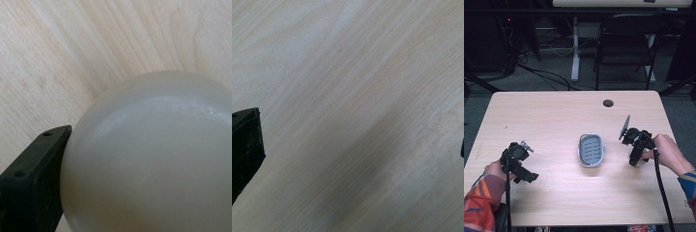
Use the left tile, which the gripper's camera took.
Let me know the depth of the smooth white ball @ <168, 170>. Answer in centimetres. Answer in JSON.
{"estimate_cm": 7.1}
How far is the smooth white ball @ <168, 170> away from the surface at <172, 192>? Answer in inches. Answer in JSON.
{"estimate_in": 0.3}
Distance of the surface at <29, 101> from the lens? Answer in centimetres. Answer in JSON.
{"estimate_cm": 14.4}
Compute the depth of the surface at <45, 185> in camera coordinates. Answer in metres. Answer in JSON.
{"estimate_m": 0.073}
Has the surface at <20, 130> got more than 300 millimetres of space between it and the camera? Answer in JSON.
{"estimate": false}
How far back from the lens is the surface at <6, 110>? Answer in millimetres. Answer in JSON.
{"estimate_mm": 145}
